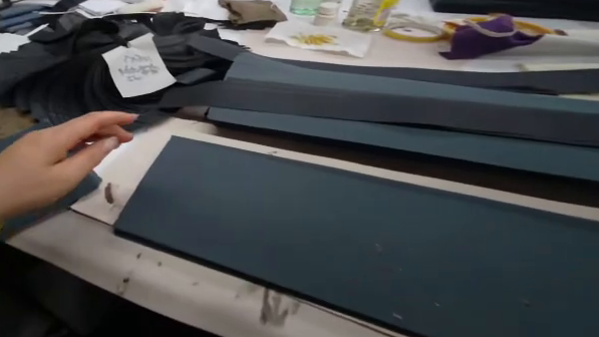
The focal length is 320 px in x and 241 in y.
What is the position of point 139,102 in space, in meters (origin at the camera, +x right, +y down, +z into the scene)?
(-0.195, -0.104, 0.369)

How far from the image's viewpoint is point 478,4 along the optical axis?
29.33 inches

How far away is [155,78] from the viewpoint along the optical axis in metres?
0.377

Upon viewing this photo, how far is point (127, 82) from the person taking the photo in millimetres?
354

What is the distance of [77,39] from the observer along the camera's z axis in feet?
1.205

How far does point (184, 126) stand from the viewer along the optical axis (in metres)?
0.378

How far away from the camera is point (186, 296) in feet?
0.888

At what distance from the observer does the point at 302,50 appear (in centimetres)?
54.6

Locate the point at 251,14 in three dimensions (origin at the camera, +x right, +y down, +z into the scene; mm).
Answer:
(-72, -418, 607)

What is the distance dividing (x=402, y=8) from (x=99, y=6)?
682mm

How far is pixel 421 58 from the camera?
57.5 cm

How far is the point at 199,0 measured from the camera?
663 millimetres

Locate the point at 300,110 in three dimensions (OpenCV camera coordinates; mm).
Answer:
(4, -86, 389)

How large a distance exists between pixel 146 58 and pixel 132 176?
0.223 meters
